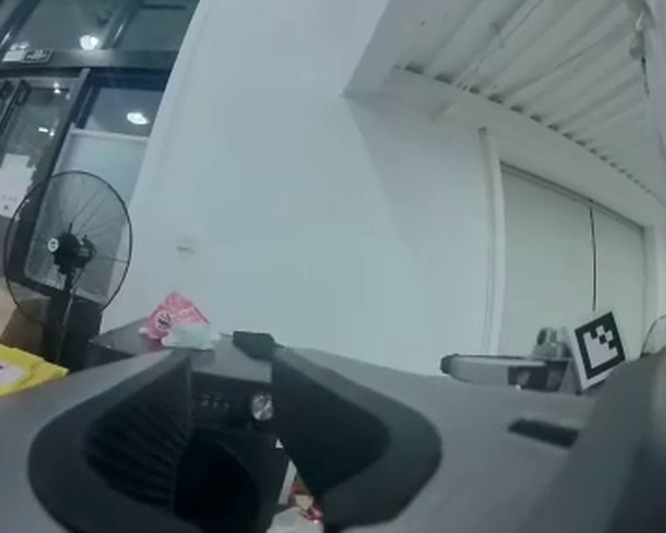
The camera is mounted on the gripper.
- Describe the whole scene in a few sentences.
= A dark gripper with two jaws is in the foreground of an indoor room with plain white walls and a ribbed white ceiling. A black fan stands on the left near glass panels with dark frames, and a pink packet rests on a dark surface near the middle. On the right, a square black-and-white marker is in front of pale panels.
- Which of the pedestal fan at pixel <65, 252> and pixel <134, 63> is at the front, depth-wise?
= pedestal fan at pixel <65, 252>
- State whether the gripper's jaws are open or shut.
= Open
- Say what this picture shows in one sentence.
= It shows a wide-angle view past a dark gripper into a white-walled room with a fan, a pink packet and a black-and-white square marker.
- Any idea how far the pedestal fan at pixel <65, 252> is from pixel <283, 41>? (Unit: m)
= 2.00
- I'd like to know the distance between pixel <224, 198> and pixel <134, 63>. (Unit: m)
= 1.53
